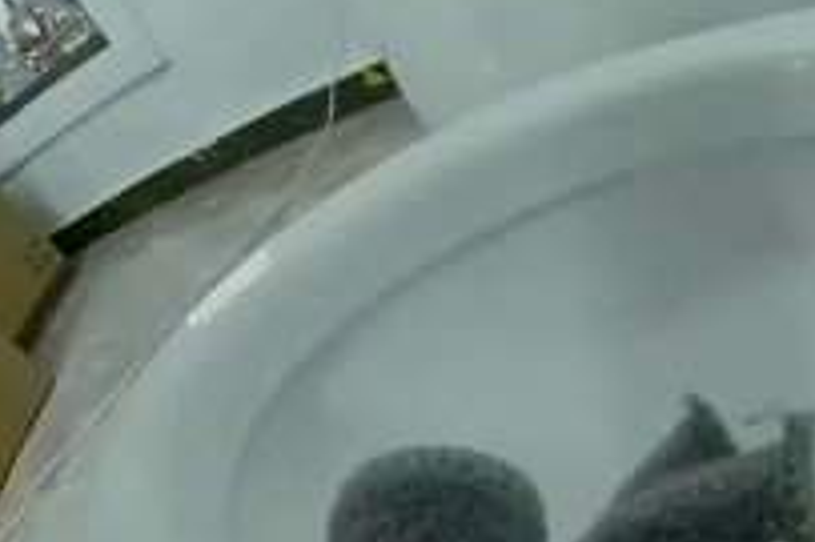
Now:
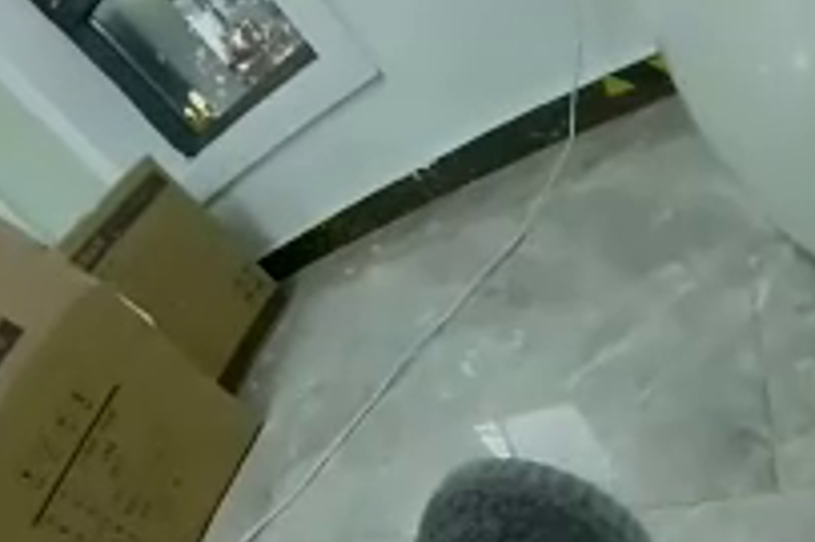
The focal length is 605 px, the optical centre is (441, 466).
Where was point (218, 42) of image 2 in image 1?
[8, 27]
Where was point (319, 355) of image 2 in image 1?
[106, 317]
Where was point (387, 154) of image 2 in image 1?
[170, 136]
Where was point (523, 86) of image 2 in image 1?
[291, 78]
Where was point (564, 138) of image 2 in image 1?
[323, 124]
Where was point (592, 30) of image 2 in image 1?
[353, 30]
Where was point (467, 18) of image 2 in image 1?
[245, 15]
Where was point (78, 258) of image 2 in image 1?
out of view
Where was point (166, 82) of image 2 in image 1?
out of view
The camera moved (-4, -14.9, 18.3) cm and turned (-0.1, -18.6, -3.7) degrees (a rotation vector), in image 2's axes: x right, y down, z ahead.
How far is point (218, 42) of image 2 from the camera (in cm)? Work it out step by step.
In image 1: (8, 27)
Lens distortion: too large to triangulate
Estimated depth ≈ 150.0 cm
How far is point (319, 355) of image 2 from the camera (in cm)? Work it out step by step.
In image 1: (106, 317)
Lens distortion: too large to triangulate
Estimated depth ≈ 134.3 cm
